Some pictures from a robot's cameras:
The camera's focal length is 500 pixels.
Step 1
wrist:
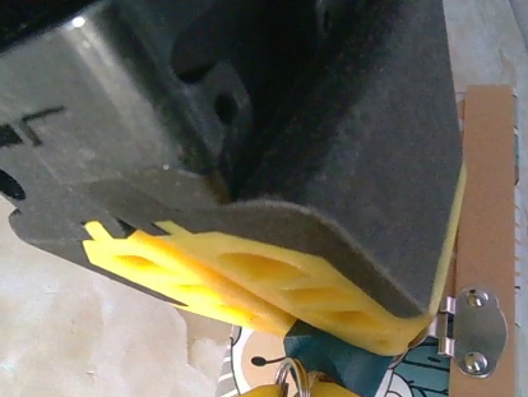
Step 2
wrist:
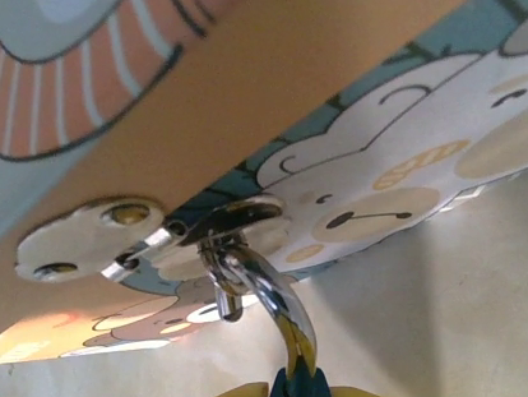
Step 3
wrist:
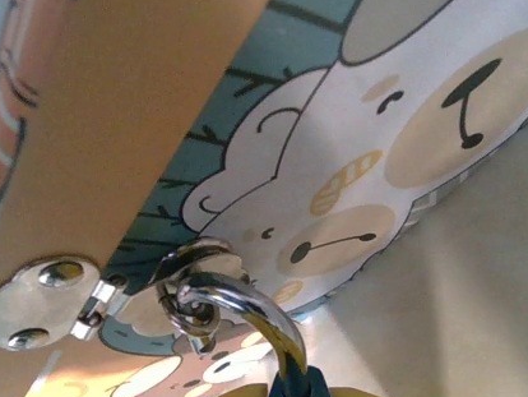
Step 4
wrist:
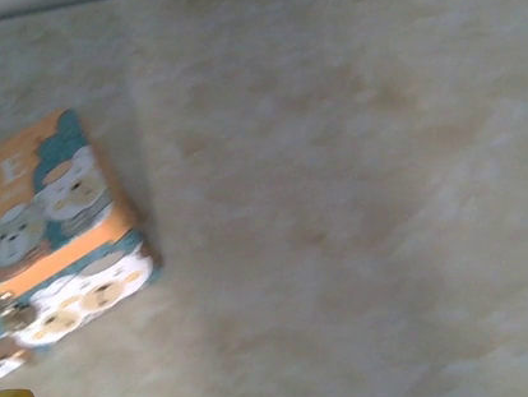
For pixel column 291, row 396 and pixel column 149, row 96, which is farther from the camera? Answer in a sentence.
Pixel column 149, row 96 is further.

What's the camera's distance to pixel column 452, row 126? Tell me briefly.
Somewhere near 0.346 m.

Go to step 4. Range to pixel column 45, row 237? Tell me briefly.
0.294 m or so.

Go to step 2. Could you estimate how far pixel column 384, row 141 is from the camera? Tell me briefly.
Somewhere near 0.061 m.

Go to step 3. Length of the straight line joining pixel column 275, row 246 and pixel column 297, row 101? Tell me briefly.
Roughly 0.032 m.

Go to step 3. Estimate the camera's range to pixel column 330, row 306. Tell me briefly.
Somewhere near 0.110 m.

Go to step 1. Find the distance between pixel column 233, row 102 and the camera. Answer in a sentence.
It's roughly 0.044 m from the lens.

